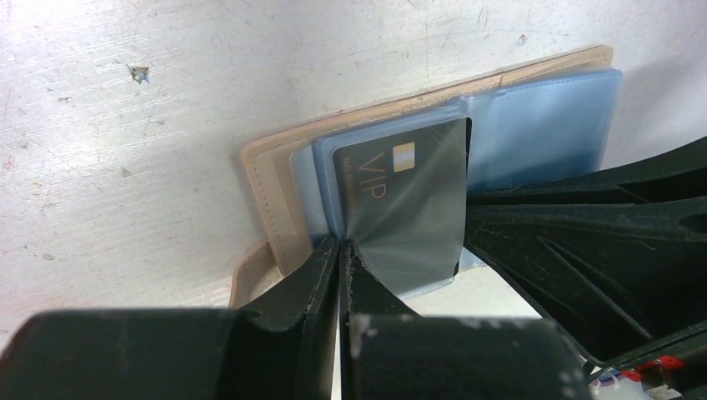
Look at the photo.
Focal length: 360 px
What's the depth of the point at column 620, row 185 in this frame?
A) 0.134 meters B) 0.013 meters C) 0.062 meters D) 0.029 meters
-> A
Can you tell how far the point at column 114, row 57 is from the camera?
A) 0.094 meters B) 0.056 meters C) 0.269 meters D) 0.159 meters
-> A
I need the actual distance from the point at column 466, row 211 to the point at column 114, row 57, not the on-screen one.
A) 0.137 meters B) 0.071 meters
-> A
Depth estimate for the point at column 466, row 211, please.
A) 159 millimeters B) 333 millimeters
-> A
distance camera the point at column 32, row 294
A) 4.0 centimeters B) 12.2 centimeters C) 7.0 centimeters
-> B
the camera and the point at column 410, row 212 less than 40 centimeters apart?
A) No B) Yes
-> B
